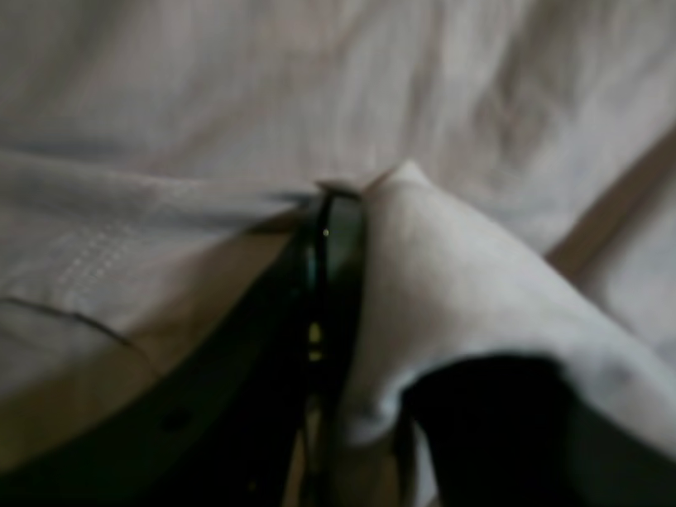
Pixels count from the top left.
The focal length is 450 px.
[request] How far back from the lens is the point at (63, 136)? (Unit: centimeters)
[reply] 12.7
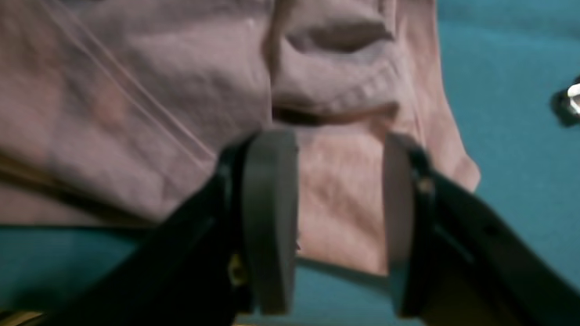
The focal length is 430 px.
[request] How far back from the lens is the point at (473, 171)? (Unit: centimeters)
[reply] 21.4
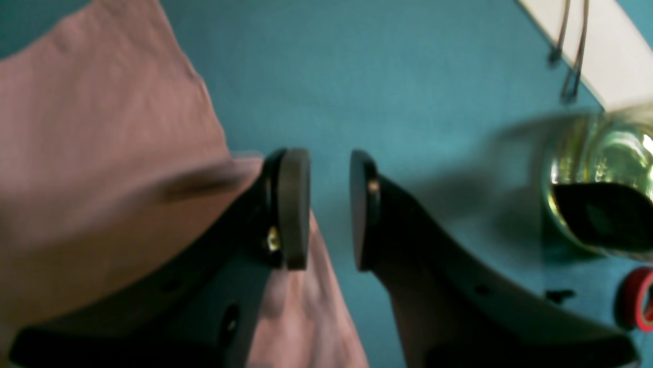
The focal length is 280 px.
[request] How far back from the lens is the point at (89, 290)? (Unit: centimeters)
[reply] 16.6
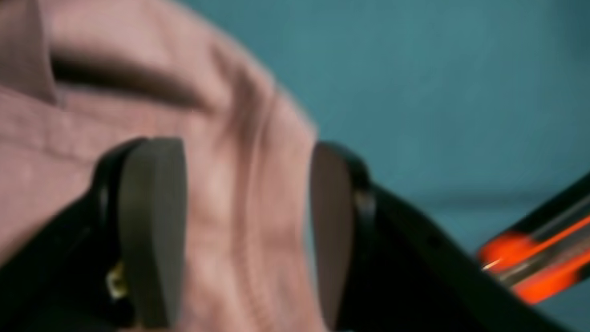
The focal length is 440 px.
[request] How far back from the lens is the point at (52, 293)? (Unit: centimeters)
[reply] 6.5
